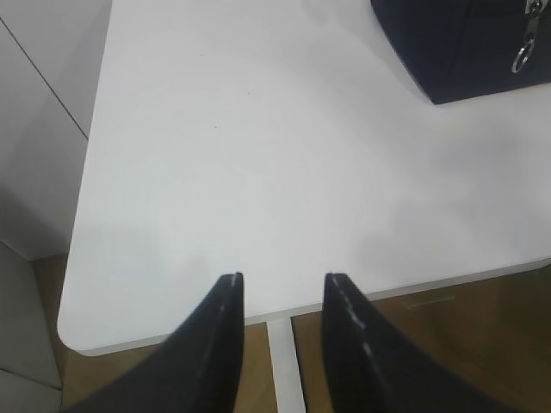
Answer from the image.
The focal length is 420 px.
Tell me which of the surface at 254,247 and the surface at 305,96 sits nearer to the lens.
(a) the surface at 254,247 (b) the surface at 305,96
a
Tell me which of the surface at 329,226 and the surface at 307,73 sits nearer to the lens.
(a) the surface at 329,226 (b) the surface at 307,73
a
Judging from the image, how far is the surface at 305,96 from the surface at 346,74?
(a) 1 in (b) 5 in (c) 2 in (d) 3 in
c
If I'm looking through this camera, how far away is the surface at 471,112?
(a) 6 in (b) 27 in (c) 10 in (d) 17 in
d
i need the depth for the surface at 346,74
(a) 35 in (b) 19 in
b
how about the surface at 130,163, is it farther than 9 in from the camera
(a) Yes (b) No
a
